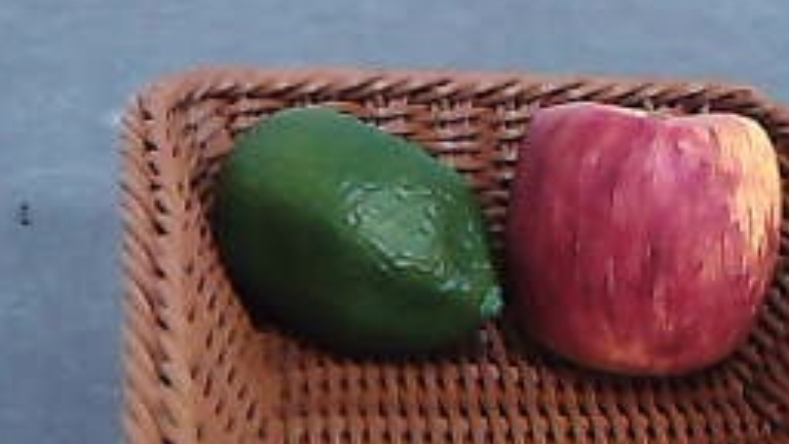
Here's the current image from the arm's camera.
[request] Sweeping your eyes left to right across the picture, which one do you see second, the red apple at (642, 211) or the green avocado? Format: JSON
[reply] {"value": "the red apple"}
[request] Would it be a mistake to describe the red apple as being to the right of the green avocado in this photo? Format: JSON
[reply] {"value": "no"}
